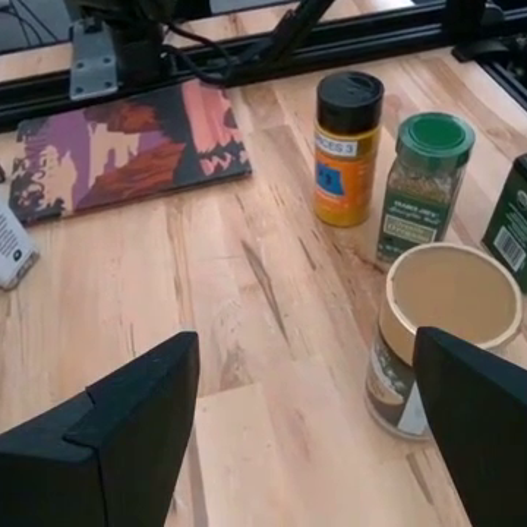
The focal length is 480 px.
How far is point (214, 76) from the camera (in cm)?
50.7
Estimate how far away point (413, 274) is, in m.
0.22
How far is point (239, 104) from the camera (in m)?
0.50
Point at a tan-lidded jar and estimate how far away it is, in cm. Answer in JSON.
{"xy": [453, 293], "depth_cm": 21.5}
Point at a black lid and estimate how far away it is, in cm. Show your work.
Pixel: (349, 90)
Edge pixels: (318, 103), (381, 103)
Apparent size = 381 - 318 = 63 px
Real size: about 4.0 cm
Depth = focal length * real size / apparent size = 480 * 4.0 / 63 = 30.5 cm
